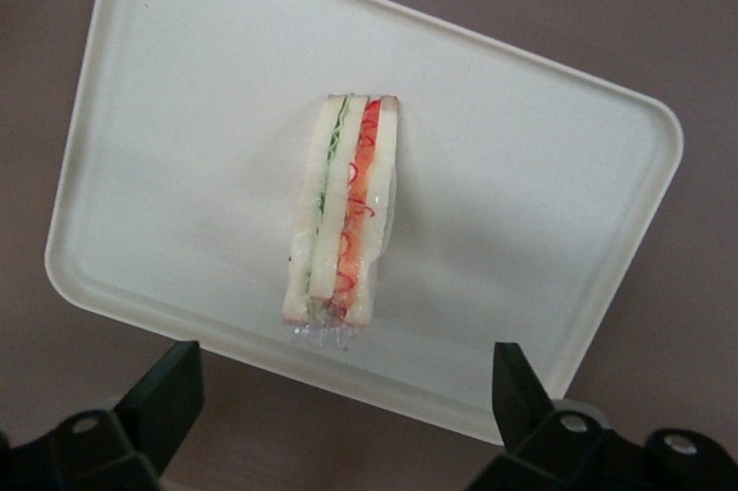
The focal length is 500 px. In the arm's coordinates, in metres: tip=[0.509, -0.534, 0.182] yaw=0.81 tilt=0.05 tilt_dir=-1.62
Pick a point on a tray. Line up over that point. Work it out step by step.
Tray: at (513, 198)
Spot straight below the gripper: (373, 245)
Error right in the picture ≈ 0.089 m
Error up in the picture ≈ 0.012 m
Picture right, in the arm's axes = (cos(yaw), sin(yaw)) = (cos(0.81), sin(0.81)) = (0.689, 0.724)
Picture up, in the arm's axes = (-sin(yaw), cos(yaw)) = (-0.724, 0.689)
Move = error right · picture right + error up · picture up = 0.089 · (0.689, 0.724) + 0.012 · (-0.724, 0.689) = (0.053, 0.073) m
Goal = tip + move = (0.509, -0.534) + (0.053, 0.073) = (0.562, -0.461) m
Length of the move = √(0.053² + 0.073²) = 0.090 m
Lined up before the move (within 0.02 m)? 0.090 ≥ 0.02, so no
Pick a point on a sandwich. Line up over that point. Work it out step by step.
Sandwich: at (343, 218)
Spot straight below the gripper: (373, 245)
Error right in the picture ≈ -0.015 m
Error up in the picture ≈ 0.015 m
Picture right, in the arm's axes = (cos(yaw), sin(yaw)) = (cos(0.81), sin(0.81)) = (0.689, 0.724)
Picture up, in the arm's axes = (-sin(yaw), cos(yaw)) = (-0.724, 0.689)
Move = error right · picture right + error up · picture up = -0.015 · (0.689, 0.724) + 0.015 · (-0.724, 0.689) = (-0.021, -0.001) m
Goal = tip + move = (0.509, -0.534) + (-0.021, -0.001) = (0.488, -0.535) m
Length of the move = √((-0.021)² + (-0.001)²) = 0.021 m
Lined up before the move (within 0.02 m)? 0.021 ≥ 0.02, so no
